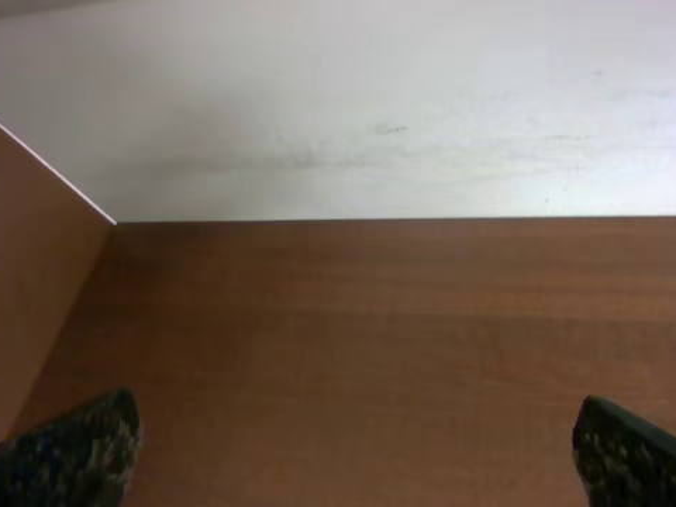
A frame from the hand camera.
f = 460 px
Question: Compute the depth difference, pixel <86, 135> minus pixel <651, 71>. Use millimetres. No need to be exact.
Answer: 238

Question: How far into the scene is pixel <282, 303>, counting from the camera? Use millimetres. No need to be exact.
Answer: 649

Question: Give the depth of pixel <538, 451> relative to the camera. Use millimetres. No need to be exact.
Answer: 462

Question: What's the depth of pixel <134, 317> in this frame? Use millimetres. No need to be exact.
Answer: 705

Question: Find the depth of pixel <85, 199>. Use millimetres. No need to be exact.
Answer: 780

Question: What is the direct line distance between pixel <282, 303> and pixel <134, 317>? Use millimetres. No need to be exact.
Answer: 236

